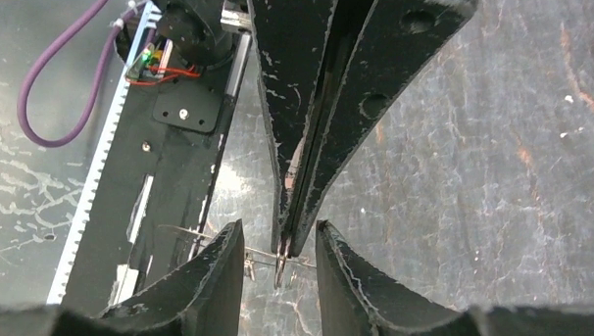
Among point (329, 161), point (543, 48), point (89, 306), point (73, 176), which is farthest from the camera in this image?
point (543, 48)

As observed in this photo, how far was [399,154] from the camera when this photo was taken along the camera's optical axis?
0.47 metres

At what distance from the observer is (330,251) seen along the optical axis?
11.2cm

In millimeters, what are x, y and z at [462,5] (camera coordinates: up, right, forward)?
(34, 34, 90)

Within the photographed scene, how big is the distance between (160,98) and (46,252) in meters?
0.20

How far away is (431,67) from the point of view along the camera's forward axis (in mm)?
505

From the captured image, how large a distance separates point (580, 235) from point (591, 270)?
0.127ft

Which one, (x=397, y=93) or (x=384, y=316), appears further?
(x=397, y=93)

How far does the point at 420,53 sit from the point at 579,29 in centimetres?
55.5

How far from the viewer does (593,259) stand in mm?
466

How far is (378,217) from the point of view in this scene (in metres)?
0.46

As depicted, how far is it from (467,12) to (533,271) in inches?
17.71

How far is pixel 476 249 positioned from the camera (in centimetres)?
45.7

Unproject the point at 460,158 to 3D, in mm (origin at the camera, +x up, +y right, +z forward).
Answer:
(11, 183, 481)

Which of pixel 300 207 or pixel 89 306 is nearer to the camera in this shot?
pixel 300 207

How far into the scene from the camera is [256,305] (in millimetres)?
423

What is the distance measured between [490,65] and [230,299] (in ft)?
1.63

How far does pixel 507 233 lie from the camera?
464 mm

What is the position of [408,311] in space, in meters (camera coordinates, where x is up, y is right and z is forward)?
(-0.025, 0.019, 0.073)

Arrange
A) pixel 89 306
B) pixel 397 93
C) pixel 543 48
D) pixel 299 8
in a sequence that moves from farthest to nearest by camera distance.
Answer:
pixel 543 48 → pixel 89 306 → pixel 397 93 → pixel 299 8

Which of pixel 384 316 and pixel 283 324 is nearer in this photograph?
pixel 384 316

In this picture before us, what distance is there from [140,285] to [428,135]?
1.148 ft

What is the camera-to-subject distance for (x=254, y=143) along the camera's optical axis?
1.521 ft
